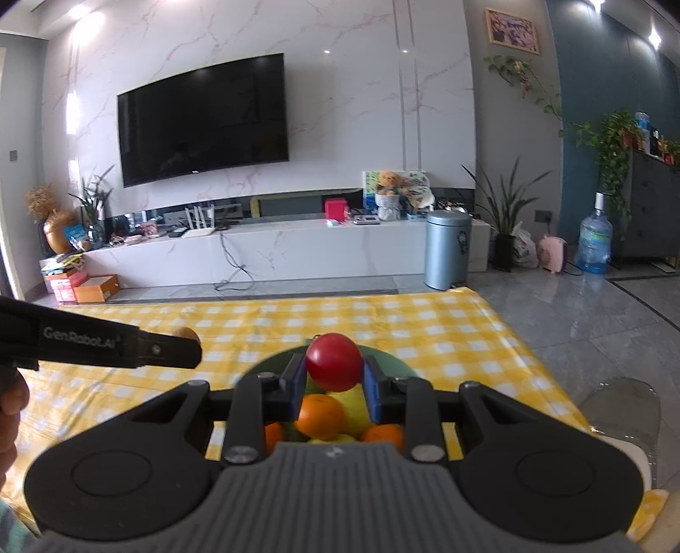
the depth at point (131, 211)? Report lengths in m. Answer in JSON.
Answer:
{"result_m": 1.98}
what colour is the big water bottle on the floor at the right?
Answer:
it's a see-through blue.
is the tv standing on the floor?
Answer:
no, the tv is mounted up on the marble-look wall.
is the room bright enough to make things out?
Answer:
yes, the room is well lit and most things are easy to see.
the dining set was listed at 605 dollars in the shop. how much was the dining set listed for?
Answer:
it was listed at 605 dollars.
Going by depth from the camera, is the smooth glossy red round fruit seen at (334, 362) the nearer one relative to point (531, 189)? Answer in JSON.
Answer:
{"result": true}
